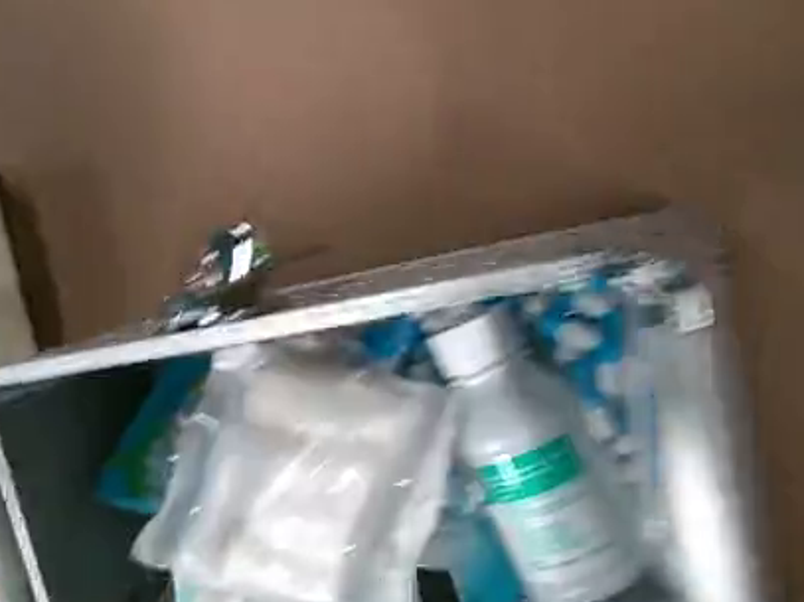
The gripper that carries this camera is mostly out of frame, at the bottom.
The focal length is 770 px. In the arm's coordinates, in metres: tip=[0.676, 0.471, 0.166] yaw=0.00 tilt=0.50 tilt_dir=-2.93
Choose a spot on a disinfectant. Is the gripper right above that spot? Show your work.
Disinfectant: at (538, 486)
Spot straight below the gripper: (472, 432)
Offset right in the image ≈ 0.023 m
Offset up in the image ≈ -0.014 m
Image right, in the arm's axes = (cos(yaw), sin(yaw)) = (cos(0.00), sin(0.00)) = (1.000, 0.000)
Image up, in the arm's axes = (-sin(yaw), cos(yaw)) = (0.000, 1.000)
Move = offset right · image right + offset up · image up = 0.023 · (1.000, 0.000) + (-0.014) · (0.000, 1.000) = (0.023, -0.014) m
Target = tip + move = (0.676, 0.471) + (0.023, -0.014) = (0.699, 0.457) m
Distance to move = √(0.023² + (-0.014)²) = 0.027 m
Lined up (within 0.02 m)? 0.027 ≥ 0.02, so no
